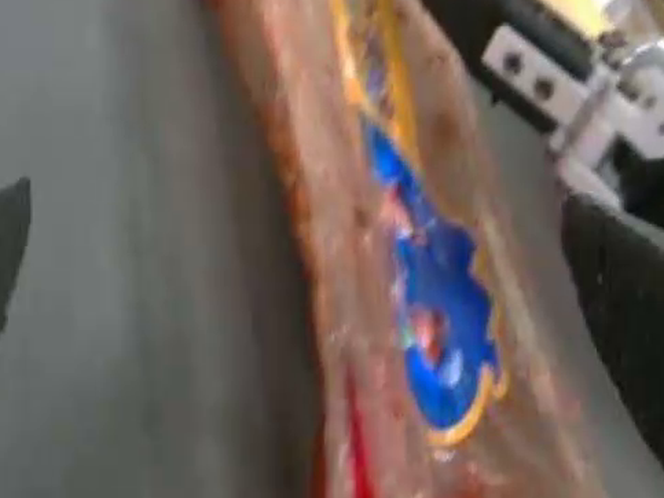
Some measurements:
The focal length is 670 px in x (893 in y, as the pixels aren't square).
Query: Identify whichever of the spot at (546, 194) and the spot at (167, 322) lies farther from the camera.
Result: spot at (546, 194)
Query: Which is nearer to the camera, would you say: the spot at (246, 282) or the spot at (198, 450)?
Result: spot at (198, 450)
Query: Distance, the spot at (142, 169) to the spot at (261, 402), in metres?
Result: 0.05
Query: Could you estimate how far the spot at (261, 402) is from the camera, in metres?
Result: 0.17
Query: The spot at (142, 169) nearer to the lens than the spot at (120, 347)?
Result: no
